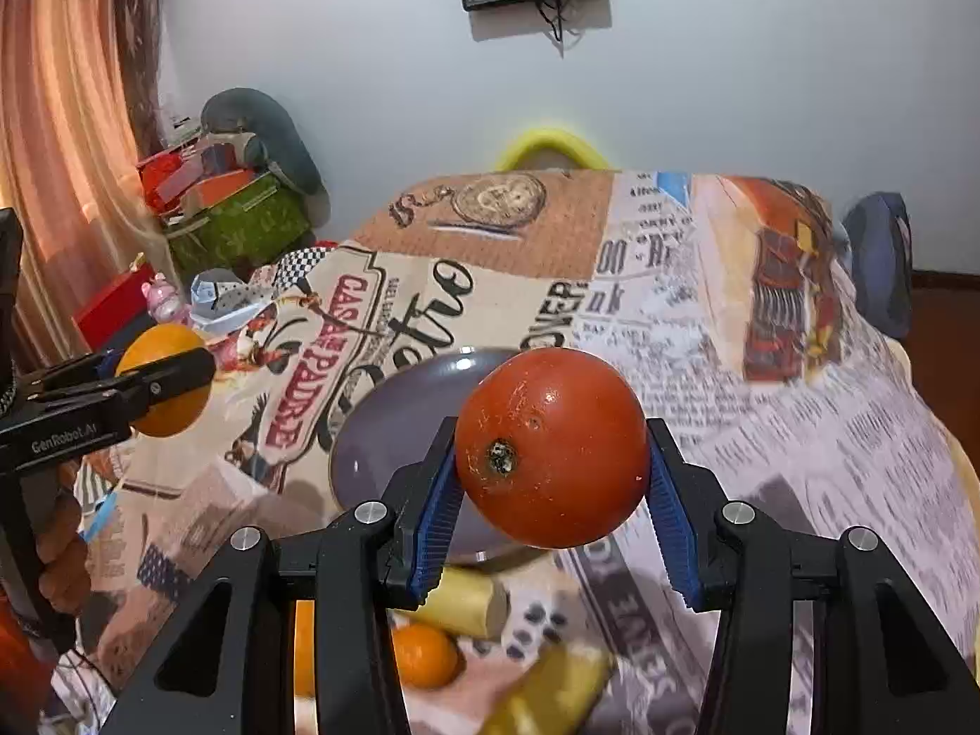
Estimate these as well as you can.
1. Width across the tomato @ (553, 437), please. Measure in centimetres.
around 4.5 cm
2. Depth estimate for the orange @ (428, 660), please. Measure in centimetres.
around 15.7 cm
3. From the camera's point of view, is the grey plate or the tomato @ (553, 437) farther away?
the grey plate
